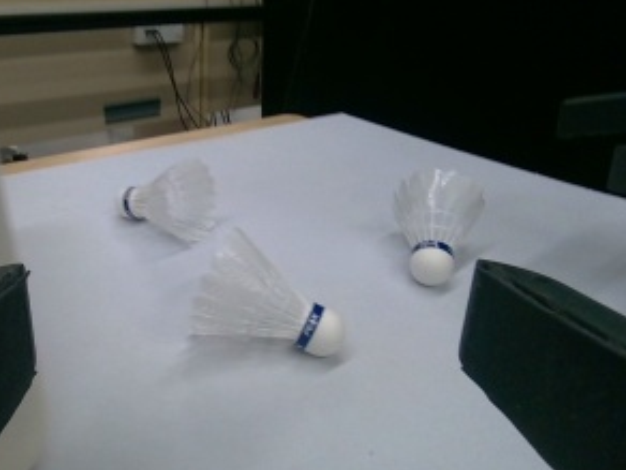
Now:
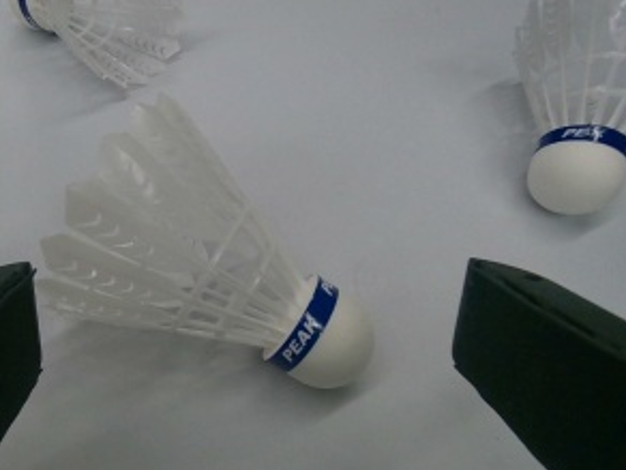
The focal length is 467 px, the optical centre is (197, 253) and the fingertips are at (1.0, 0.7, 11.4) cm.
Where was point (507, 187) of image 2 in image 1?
[403, 277]
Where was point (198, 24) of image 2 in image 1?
[222, 212]
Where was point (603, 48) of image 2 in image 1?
[426, 209]
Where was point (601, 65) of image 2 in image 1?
[427, 215]
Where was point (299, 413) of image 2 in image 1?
[312, 373]
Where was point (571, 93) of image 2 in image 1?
[418, 228]
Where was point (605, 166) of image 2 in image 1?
[441, 257]
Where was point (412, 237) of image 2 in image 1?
[358, 301]
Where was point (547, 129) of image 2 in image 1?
[414, 245]
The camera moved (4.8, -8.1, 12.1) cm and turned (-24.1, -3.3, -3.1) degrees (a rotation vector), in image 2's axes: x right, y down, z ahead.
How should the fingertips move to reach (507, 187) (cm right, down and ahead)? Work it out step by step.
Match in image 1: (403, 277)
Lens distortion: small
With the camera's turn undone = (403, 277) rotated by (24.1, 3.3, 3.1) degrees = (455, 84)
Disparity in y = 84 - 187 = -103 px
Pixels from centre = 84 - 253 = -169 px
Depth = (focal length * move down - pixels from centre * move ahead) / disparity = (467 * (-8.1) - (-169) * 12.1) / (-103) = (-3782.7 - (-2044.9)) / (-103) = -1737.8 / (-103) = 16.9 cm
Right of the camera = (x - centre x) * depth / focal length = (507 - 197) * 16.9 / 467 = 11.2 cm
Down from the camera = (y - centre y) * depth / focal length = (187 - 253) * 16.9 / 467 = -2.4 cm
From the fingertips = (right, down, depth) - fingertips = (11.2, -2.4, 16.9) - (1.0, 0.7, 11.4) = (10.2, -3.1, 5.5) cm
Is that point where the fingertips would close? no
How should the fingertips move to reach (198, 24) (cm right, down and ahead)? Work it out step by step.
Match in image 1: (222, 212)
Lens distortion: small
With the camera's turn undone = (222, 212) rotated by (24.1, 3.3, 3.1) degrees = (263, -5)
Disparity in x = 263 - 198 = 65 px
Pixels from centre = 263 - 197 = 66 px
Depth = (focal length * move right - pixels from centre * move ahead) / disparity = (467 * 4.8 - 66 * 12.1) / 65 = (2241.6 - 798.6) / 65 = 1443 / 65 = 22.2 cm
Right of the camera = (x - centre x) * depth / focal length = (198 - 197) * 22.2 / 467 = 0.0 cm
Down from the camera = (y - centre y) * depth / focal length = (24 - 253) * 22.2 / 467 = -10.9 cm
From the fingertips = (right, down, depth) - fingertips = (0.0, -10.9, 22.2) - (1.0, 0.7, 11.4) = (-1.0, -11.6, 10.8) cm
Is that point where the fingertips would close? no
